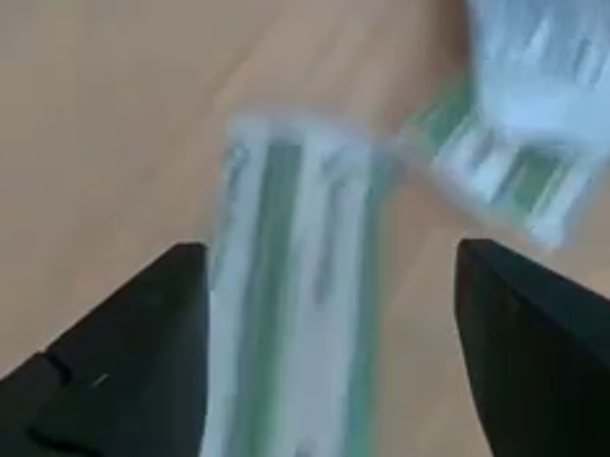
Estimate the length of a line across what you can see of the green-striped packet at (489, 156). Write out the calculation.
Real size ≈ 3.4 cm
Edge pixels: (418, 113), (578, 211)
Apparent size = √((578 - 418)² + (211 - 113)²) = 188 px
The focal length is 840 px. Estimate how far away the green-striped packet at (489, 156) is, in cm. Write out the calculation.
Distance = focal length × real size / apparent size = 840 × 3.4 / 188 = 15.2 cm
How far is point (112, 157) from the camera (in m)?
0.150
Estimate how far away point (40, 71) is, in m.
0.150
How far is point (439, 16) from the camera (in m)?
0.158
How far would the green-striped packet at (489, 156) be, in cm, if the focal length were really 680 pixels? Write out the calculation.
Distance = focal length × real size / apparent size = 680 × 3.4 / 188 = 12.3 cm
